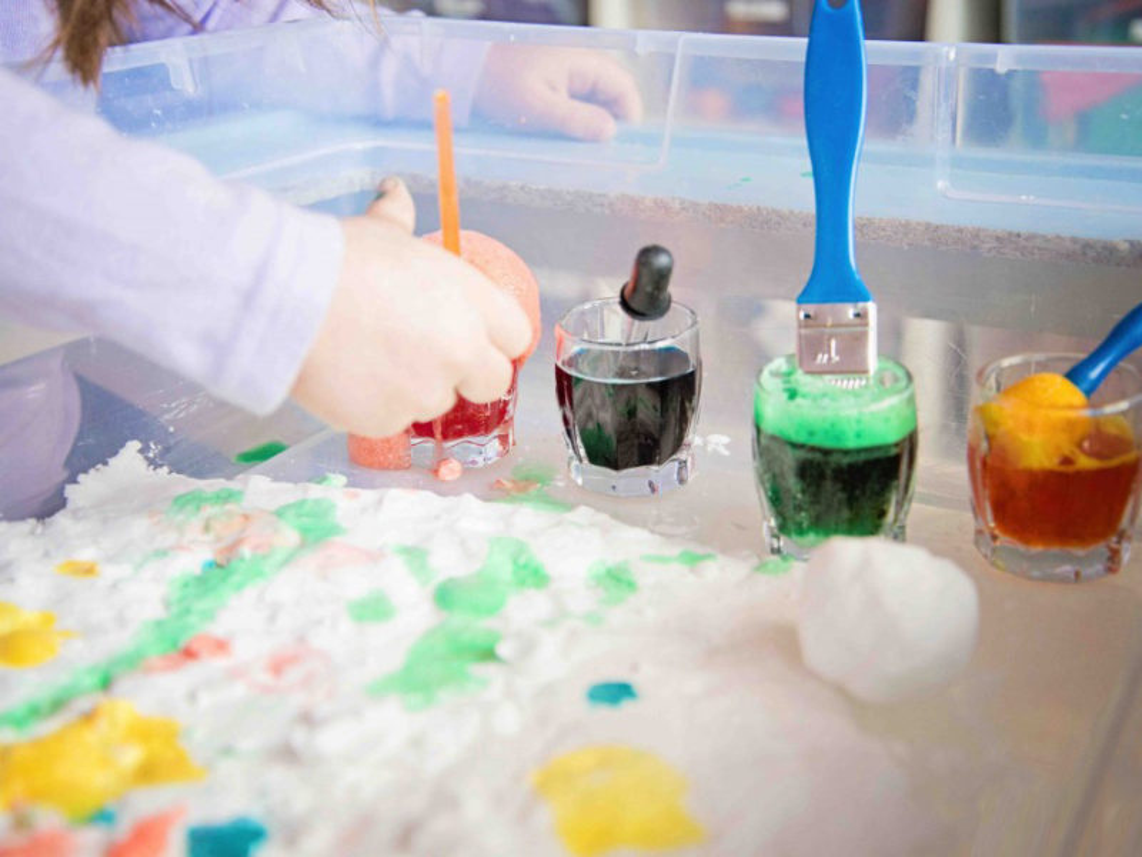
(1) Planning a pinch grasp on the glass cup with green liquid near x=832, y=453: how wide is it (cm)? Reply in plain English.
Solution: The span of the glass cup with green liquid near x=832, y=453 from edge to edge is 4.9 cm.
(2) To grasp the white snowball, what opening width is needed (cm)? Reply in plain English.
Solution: The real-world width of the white snowball is close to 4.8 cm.
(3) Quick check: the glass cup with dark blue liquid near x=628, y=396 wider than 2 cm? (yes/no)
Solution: yes
